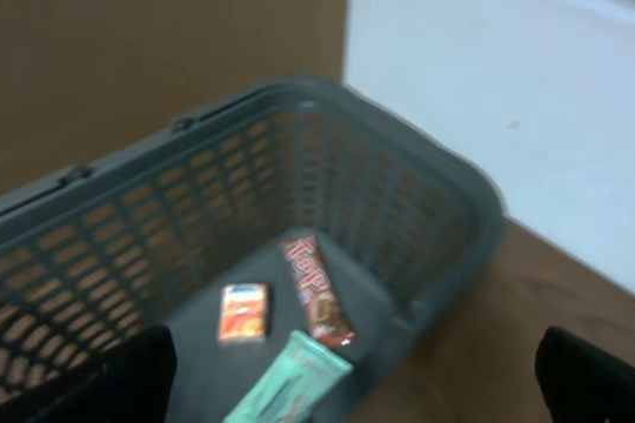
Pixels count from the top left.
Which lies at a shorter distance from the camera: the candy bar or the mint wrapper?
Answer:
The mint wrapper.
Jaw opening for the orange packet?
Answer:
2.4 inches.
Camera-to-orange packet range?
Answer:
18.9 inches.
